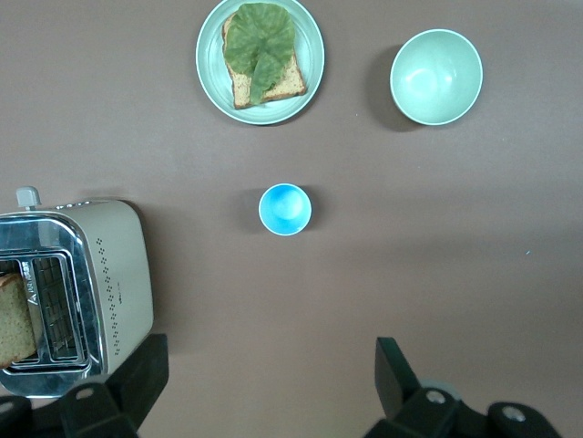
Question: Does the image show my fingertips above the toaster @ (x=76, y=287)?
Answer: no

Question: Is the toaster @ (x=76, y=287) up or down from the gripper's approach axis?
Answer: down

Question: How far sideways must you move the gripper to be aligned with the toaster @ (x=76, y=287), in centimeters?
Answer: 26.6 cm to the left

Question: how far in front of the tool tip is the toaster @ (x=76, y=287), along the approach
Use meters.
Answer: 0.276 m

